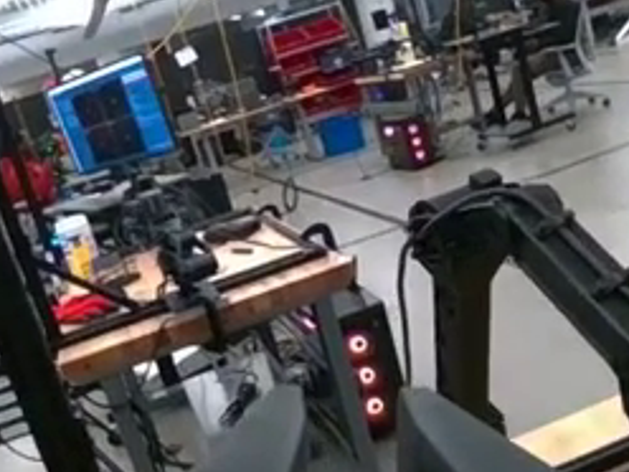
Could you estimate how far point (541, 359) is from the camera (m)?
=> About 3.16 m
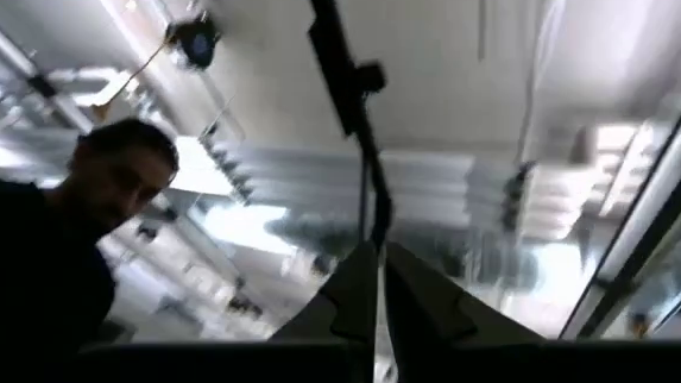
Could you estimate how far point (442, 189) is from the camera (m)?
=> About 2.19 m
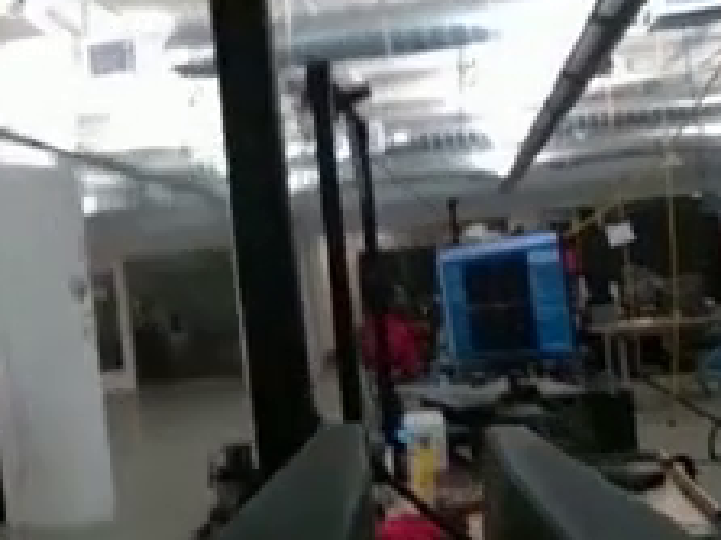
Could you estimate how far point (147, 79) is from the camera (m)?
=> About 5.70 m
